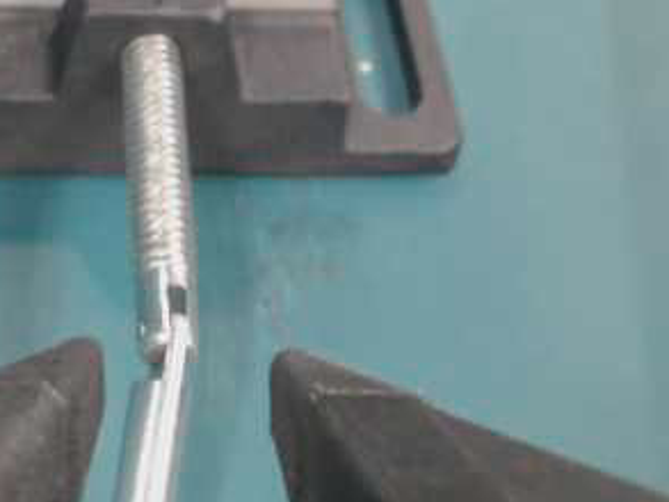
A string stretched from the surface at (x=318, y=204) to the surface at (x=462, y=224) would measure 4 cm.
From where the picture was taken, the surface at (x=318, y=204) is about 37 cm away.
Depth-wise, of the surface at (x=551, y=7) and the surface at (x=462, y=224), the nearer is the surface at (x=462, y=224).
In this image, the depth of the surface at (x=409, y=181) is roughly 38 cm.
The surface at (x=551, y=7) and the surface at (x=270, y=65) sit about 12 cm from each other.
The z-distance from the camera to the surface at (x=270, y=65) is 36 cm.
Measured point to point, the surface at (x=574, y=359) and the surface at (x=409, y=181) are 6 cm apart.
